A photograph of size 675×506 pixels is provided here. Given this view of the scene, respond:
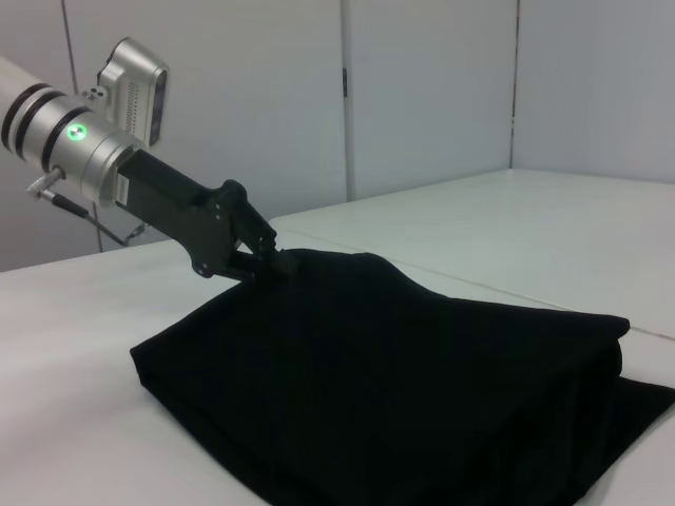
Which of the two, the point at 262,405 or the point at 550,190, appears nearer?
the point at 262,405

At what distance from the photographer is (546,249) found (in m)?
0.740

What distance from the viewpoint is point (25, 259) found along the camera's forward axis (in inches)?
33.39

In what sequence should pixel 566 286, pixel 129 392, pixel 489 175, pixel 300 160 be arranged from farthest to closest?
pixel 489 175 > pixel 300 160 > pixel 566 286 > pixel 129 392

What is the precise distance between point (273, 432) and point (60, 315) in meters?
0.321

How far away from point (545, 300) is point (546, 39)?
756mm

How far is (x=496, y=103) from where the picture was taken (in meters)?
1.227

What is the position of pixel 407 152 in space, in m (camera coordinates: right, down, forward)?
(0.113, -0.183, 1.138)

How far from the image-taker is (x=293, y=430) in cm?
36.8

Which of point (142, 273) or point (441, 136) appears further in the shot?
point (441, 136)

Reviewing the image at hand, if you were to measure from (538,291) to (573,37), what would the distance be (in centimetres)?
70.8

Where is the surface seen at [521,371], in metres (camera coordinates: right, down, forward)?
(0.110, 0.072, 0.397)

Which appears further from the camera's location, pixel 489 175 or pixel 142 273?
pixel 489 175

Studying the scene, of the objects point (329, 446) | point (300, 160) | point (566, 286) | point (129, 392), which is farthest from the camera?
point (300, 160)

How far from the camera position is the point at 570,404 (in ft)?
1.231

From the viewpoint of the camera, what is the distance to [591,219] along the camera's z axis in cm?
87.1

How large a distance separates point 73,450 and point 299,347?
0.495ft

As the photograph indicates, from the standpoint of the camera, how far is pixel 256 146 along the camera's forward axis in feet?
3.203

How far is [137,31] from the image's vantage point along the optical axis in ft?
2.770

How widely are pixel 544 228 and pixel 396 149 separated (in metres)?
0.366

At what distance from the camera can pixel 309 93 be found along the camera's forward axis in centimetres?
100.1

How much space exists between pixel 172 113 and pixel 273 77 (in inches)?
6.47

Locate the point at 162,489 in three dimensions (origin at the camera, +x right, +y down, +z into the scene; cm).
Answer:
(-9.4, 12.2, 33.4)
